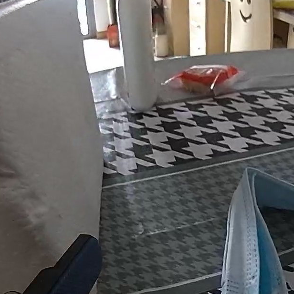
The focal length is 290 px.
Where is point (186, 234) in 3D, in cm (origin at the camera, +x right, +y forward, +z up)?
(2.6, 20.0, -6.2)

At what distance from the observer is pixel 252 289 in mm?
134

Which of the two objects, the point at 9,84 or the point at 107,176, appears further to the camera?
the point at 107,176

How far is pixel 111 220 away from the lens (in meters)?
0.222

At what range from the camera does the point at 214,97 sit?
0.359 m

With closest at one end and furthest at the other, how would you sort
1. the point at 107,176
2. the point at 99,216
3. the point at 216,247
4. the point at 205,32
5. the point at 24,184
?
the point at 24,184, the point at 216,247, the point at 99,216, the point at 107,176, the point at 205,32

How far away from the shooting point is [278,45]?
1.020 meters

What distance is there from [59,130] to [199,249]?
11.8 centimetres

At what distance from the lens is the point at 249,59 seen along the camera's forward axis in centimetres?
46.7

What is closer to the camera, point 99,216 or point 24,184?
point 24,184

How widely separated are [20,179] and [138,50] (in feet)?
0.786

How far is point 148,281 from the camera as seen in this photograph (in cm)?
17.3

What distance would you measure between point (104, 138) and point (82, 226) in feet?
0.514

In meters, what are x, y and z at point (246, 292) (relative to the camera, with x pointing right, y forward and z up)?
(0.049, 0.137, -0.078)

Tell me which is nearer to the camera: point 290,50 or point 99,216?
point 99,216

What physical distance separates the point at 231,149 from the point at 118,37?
3.206 metres

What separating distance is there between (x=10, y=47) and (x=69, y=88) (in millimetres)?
81

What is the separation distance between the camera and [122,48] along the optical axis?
0.313 metres

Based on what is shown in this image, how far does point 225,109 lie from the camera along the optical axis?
0.333 metres

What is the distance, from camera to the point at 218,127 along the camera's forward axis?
30.6cm

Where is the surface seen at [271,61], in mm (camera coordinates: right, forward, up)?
(208, 455, 149)

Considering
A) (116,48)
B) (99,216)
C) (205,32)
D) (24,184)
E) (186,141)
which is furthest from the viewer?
(116,48)

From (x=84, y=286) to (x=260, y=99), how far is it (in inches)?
12.58
